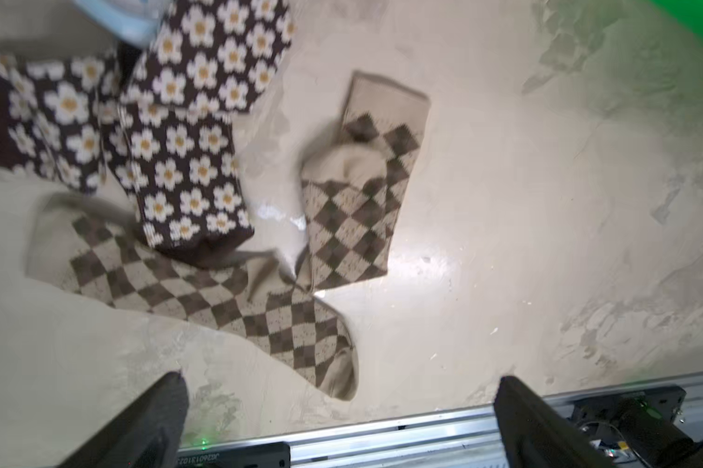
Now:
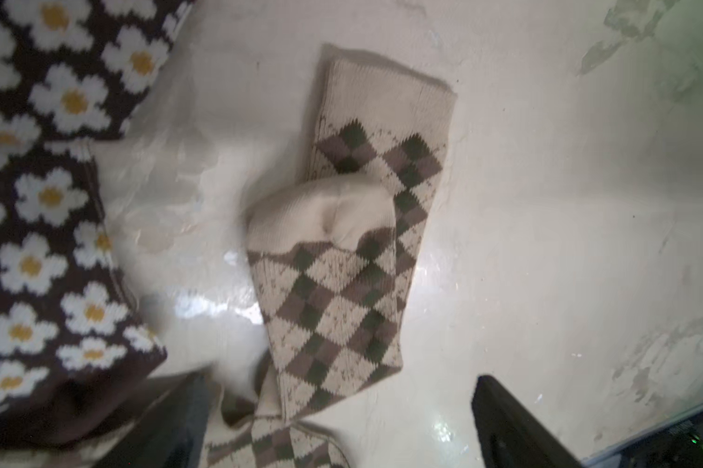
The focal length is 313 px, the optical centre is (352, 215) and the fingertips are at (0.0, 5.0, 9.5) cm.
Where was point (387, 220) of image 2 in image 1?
[381, 172]
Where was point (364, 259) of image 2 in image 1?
[366, 196]
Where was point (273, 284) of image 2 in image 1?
[314, 200]
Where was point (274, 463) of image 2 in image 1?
[302, 323]
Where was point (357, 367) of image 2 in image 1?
[358, 263]
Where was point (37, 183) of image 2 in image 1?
[208, 131]
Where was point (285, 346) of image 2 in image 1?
[317, 240]
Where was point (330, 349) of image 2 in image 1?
[342, 249]
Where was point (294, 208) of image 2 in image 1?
[329, 157]
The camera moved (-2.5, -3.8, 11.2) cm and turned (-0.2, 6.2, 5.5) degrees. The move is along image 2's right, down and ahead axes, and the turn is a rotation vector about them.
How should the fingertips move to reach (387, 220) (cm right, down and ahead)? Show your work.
Same point in image 1: (381, 172)
Lens distortion: small, but non-square pixels can throw off triangulation
Depth by eye ≈ 16.2 cm
Right of the camera = (x − centre x) × depth ÷ focal length = (387 − 352) × 16.2 ÷ 313 = 1.8 cm
Down from the camera = (y − centre y) × depth ÷ focal length = (220 − 215) × 16.2 ÷ 313 = 0.3 cm
From the fingertips = (right, down, depth) − fingertips = (1.8, 0.3, 16.2) − (0.0, 5.0, 9.5) = (1.8, -4.7, 6.7) cm
Is that point where the fingertips would close? no
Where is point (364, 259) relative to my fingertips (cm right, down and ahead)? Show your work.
Same point in image 1: (366, 196)
Lens distortion: small, but non-square pixels can throw off triangulation
Depth by eye ≈ 16.6 cm
Right of the camera = (x − centre x) × depth ÷ focal length = (364 − 352) × 16.6 ÷ 313 = 0.6 cm
Down from the camera = (y − centre y) × depth ÷ focal length = (259 − 215) × 16.6 ÷ 313 = 2.3 cm
From the fingertips = (right, down, depth) − fingertips = (0.6, 2.3, 16.6) − (0.0, 5.0, 9.5) = (0.6, -2.7, 7.1) cm
Is that point where the fingertips would close? no
